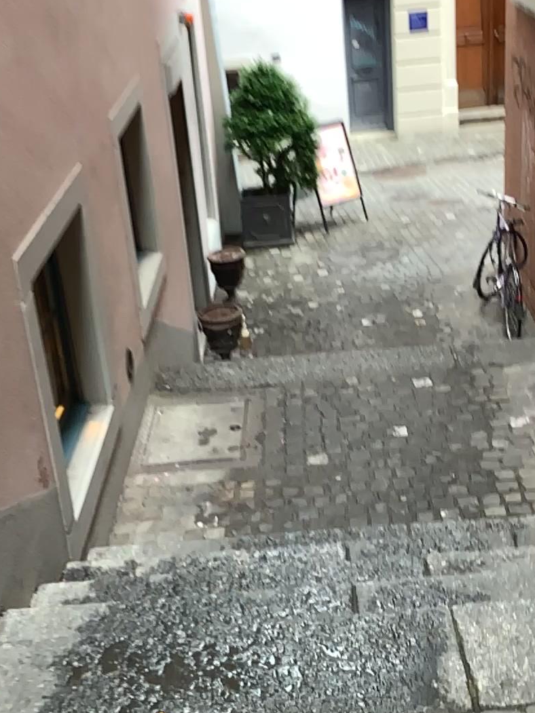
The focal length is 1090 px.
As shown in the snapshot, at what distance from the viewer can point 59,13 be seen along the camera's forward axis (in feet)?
14.7

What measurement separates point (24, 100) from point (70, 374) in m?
1.19

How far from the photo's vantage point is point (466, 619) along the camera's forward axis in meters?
2.79

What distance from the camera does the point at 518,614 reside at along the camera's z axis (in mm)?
2832

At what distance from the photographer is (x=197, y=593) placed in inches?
124

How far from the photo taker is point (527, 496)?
4.52 meters

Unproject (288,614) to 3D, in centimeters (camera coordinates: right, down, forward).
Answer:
(6, 69, 294)

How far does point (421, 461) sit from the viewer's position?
497 cm

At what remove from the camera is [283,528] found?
4396 millimetres

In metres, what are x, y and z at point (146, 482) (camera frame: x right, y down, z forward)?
(-0.54, 0.56, 4.92)

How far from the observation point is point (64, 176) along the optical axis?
4420 mm

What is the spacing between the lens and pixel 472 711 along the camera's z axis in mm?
2403

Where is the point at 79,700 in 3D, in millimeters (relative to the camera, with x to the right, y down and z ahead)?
(-433, 800, 2594)
